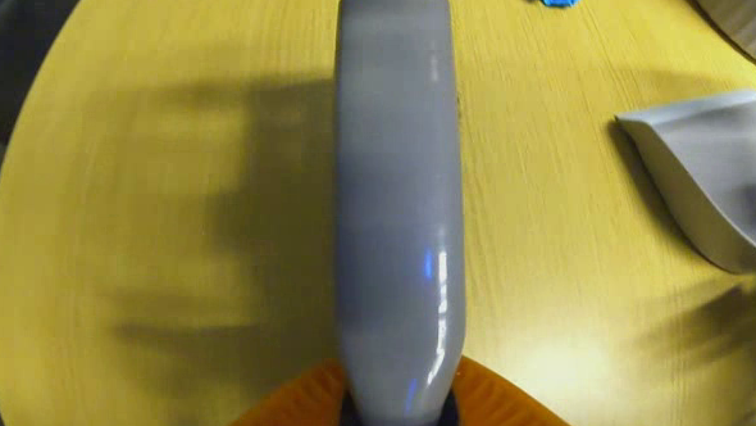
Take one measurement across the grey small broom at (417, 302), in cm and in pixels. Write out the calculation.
Real size ~ 3.2 cm
Opposite edges: (336, 302), (464, 302)
Apparent size = 464 - 336 = 128 px
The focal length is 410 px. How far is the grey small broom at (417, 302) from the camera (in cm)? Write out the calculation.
Distance from the camera = focal length * real size / apparent size = 410 * 3.2 / 128 = 10.2 cm
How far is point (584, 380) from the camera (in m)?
0.17
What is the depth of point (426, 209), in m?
0.10
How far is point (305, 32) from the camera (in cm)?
24.2
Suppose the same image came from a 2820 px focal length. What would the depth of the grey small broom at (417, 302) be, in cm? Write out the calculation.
Distance from the camera = focal length * real size / apparent size = 2820 * 3.2 / 128 = 70.5 cm
